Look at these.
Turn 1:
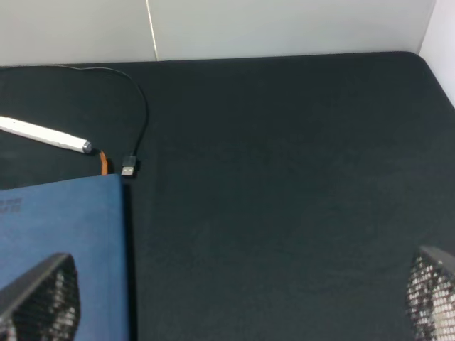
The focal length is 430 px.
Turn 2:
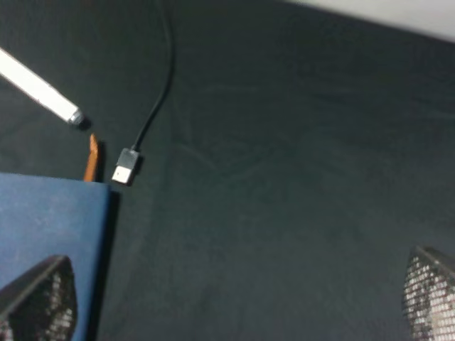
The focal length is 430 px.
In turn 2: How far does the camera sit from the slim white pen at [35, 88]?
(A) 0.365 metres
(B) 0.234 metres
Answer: A
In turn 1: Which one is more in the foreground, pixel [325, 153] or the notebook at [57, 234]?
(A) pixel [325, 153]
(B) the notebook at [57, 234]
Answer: B
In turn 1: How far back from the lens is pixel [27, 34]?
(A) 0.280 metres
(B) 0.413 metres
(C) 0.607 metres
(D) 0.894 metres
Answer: C
